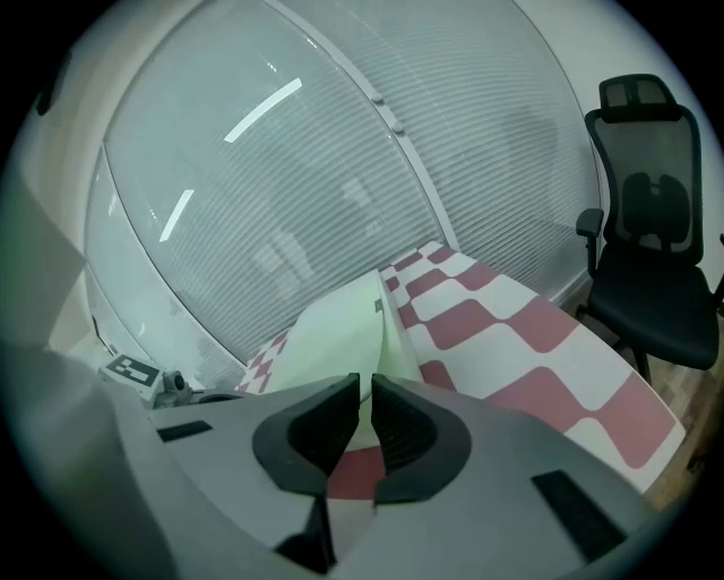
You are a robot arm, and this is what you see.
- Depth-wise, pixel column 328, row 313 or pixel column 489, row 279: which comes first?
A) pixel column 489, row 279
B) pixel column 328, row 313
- A) pixel column 489, row 279
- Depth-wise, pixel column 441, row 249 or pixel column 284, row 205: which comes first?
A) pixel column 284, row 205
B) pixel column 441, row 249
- B) pixel column 441, row 249
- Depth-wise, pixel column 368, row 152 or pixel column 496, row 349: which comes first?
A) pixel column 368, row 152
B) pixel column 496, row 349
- B) pixel column 496, row 349
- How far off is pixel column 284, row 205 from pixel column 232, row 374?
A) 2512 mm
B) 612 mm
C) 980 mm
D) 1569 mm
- C) 980 mm
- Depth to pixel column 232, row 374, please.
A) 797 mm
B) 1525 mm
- A) 797 mm
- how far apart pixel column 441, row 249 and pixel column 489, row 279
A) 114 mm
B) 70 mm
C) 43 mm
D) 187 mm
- D) 187 mm
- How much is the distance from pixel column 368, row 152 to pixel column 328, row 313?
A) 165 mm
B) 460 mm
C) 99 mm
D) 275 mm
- B) 460 mm
